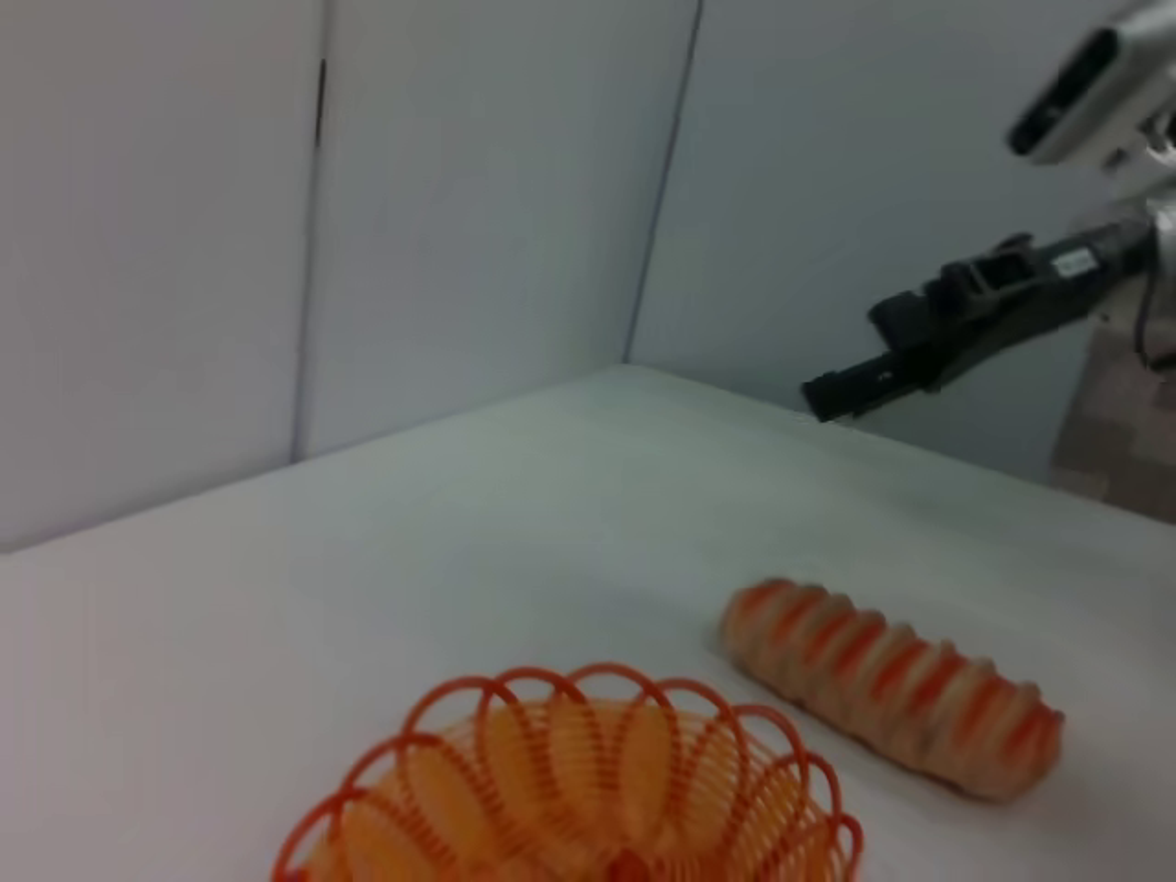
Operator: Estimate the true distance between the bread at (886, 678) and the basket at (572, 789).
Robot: Around 143 mm.
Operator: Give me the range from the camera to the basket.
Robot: 367 mm or so.
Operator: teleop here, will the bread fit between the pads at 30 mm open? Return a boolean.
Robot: false
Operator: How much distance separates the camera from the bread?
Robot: It's 439 mm away.
